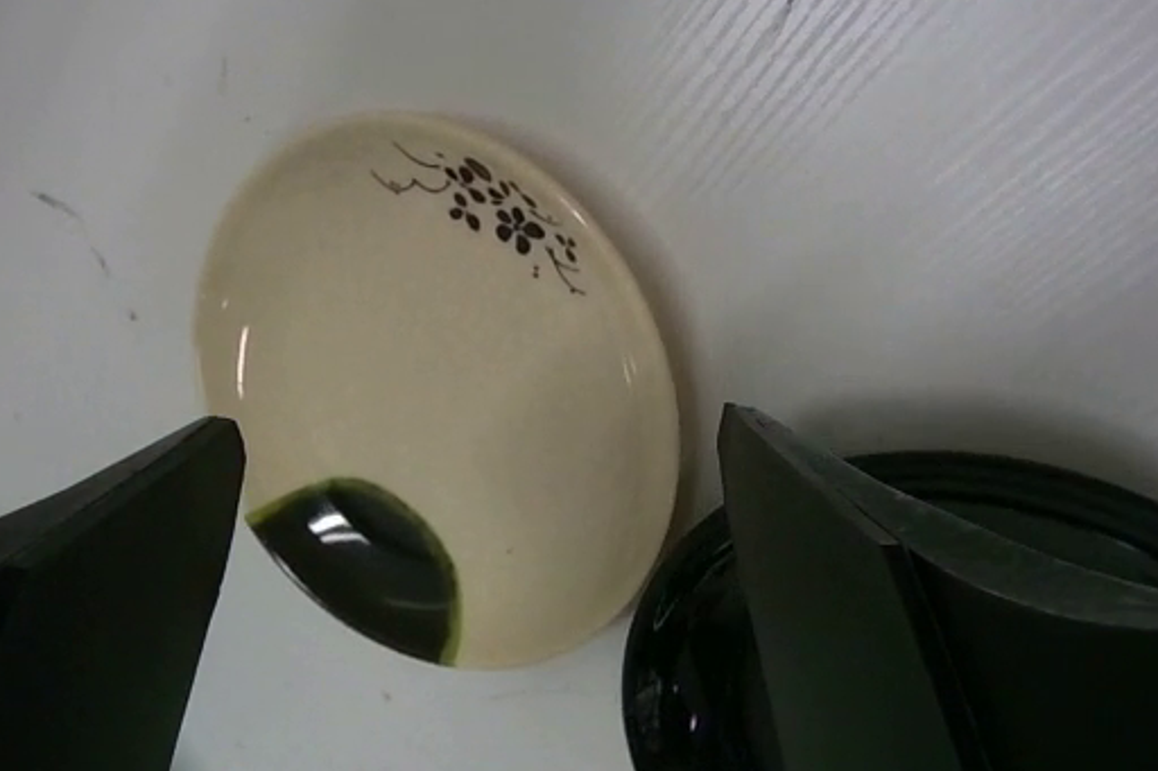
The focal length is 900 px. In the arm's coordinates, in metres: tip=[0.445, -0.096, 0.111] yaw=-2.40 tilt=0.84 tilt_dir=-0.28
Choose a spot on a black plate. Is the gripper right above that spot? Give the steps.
Black plate: at (688, 720)
Where the gripper would land: (643, 348)
Error right in the picture ≈ 0.013 m
Error up in the picture ≈ -0.094 m
Picture right, in the arm's axes = (cos(yaw), sin(yaw)) = (cos(-2.40), sin(-2.40)) = (-0.737, -0.675)
Picture up, in the arm's axes = (-sin(yaw), cos(yaw)) = (0.675, -0.737)
Move = error right * picture right + error up * picture up = 0.013 * (-0.737, -0.675) + (-0.094) * (0.675, -0.737) = (-0.073, 0.061) m
Target = tip + move = (0.445, -0.096) + (-0.073, 0.061) = (0.372, -0.035) m
Distance to move = sqrt((-0.073)^2 + 0.061^2) = 0.095 m
Lined up (within 0.02 m)? 0.095 >= 0.02, so no
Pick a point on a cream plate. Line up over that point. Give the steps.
Cream plate: at (439, 378)
Where the gripper would land: (643, 348)
Error right in the picture ≈ -0.062 m
Error up in the picture ≈ -0.015 m
Picture right, in the arm's axes = (cos(yaw), sin(yaw)) = (cos(-2.40), sin(-2.40)) = (-0.737, -0.675)
Picture up, in the arm's axes = (-sin(yaw), cos(yaw)) = (0.675, -0.737)
Move = error right * picture right + error up * picture up = -0.062 * (-0.737, -0.675) + (-0.015) * (0.675, -0.737) = (0.036, 0.053) m
Target = tip + move = (0.445, -0.096) + (0.036, 0.053) = (0.481, -0.043) m
Distance to move = sqrt(0.036^2 + 0.053^2) = 0.064 m
Lined up to begin with (within 0.02 m)? 0.064 >= 0.02, so no
